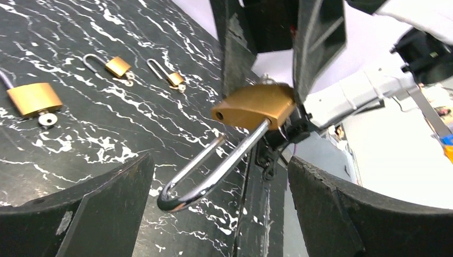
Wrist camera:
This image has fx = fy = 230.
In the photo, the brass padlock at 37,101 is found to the left of the gripper.
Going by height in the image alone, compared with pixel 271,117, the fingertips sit lower.
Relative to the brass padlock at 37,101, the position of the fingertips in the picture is lower.
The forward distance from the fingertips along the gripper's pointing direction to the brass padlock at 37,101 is 0.14 m.
